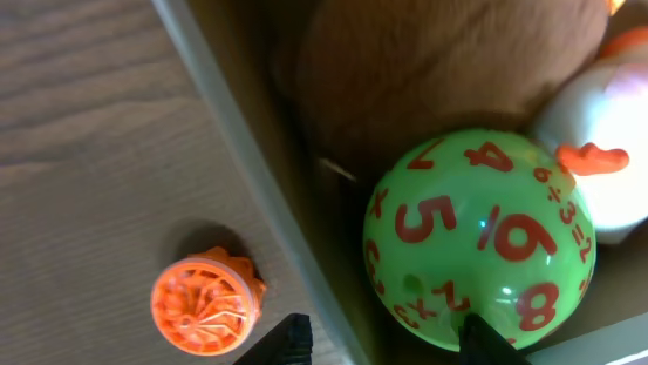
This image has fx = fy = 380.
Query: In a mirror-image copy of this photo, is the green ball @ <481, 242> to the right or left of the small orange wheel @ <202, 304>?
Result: left
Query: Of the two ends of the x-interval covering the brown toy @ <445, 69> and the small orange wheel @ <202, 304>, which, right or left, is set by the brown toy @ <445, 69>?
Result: right
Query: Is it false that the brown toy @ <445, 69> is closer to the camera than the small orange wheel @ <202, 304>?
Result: no
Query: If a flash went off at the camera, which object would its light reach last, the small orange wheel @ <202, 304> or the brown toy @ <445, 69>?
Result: the small orange wheel
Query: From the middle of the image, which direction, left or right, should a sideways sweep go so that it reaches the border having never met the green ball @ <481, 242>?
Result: left
